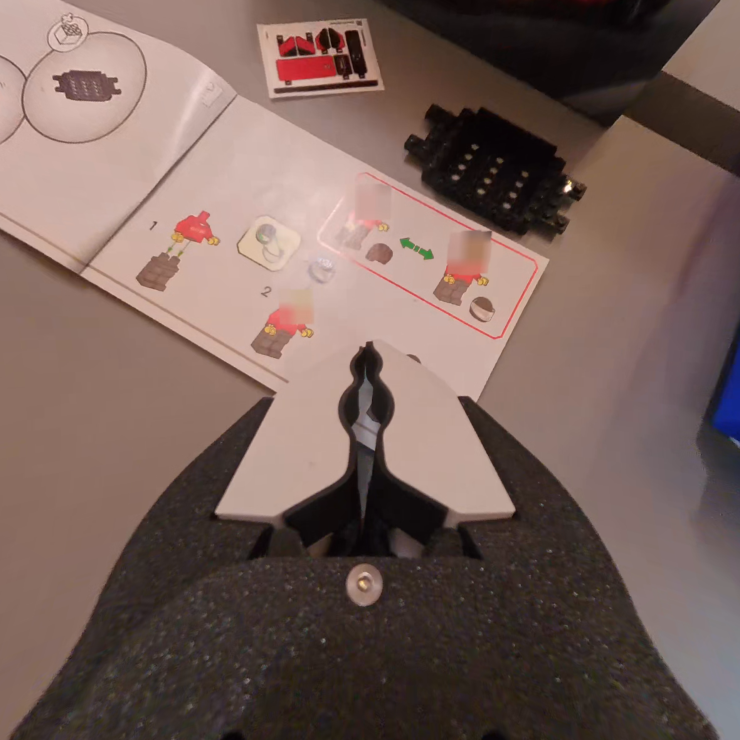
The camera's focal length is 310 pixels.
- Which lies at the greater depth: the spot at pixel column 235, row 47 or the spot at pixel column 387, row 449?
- The spot at pixel column 235, row 47 is the more distant one.
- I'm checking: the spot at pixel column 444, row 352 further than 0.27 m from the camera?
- no
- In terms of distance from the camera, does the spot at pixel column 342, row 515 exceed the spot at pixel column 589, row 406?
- no
